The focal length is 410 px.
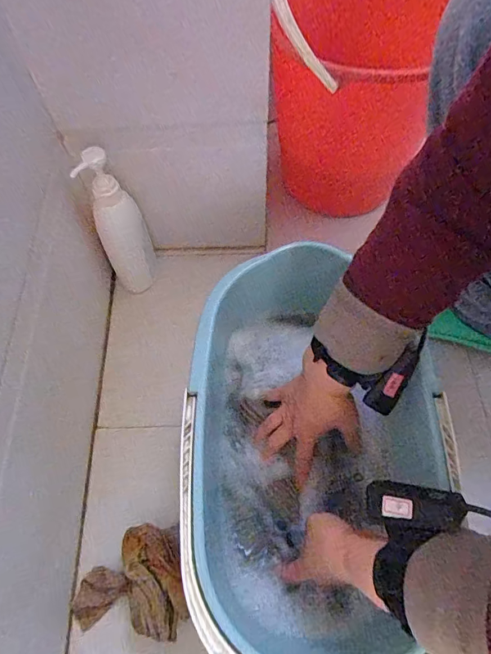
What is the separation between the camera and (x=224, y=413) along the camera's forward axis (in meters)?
0.521

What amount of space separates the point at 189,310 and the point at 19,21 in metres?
0.426

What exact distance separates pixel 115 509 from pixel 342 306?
1.261 feet

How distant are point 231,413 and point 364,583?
0.808ft

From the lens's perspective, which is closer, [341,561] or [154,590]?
[341,561]

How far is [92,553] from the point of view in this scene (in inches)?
19.31

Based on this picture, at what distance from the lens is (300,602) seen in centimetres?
41.8

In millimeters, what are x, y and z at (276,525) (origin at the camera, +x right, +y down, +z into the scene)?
(36, 226, 462)

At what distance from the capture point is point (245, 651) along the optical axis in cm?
31.6

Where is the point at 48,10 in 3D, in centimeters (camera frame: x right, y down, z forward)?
(-15.0, -23.9, 32.5)

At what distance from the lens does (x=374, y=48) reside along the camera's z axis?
0.793m

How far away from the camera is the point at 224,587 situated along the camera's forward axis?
0.424m

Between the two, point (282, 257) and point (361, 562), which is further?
point (282, 257)

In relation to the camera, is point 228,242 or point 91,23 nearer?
point 91,23

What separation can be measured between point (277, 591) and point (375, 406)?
0.728ft

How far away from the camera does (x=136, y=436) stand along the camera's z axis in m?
0.570

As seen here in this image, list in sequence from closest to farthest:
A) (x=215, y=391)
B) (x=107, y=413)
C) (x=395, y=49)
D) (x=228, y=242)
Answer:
(x=215, y=391) → (x=107, y=413) → (x=228, y=242) → (x=395, y=49)

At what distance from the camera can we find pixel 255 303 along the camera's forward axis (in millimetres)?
533

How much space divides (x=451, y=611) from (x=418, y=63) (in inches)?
37.47

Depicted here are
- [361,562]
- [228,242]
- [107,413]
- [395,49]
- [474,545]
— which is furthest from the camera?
[395,49]

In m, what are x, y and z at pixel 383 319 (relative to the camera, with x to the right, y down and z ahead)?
(0.121, -0.006, 0.364)

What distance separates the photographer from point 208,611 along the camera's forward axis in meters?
0.327

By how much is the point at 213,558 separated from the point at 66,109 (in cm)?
52.4
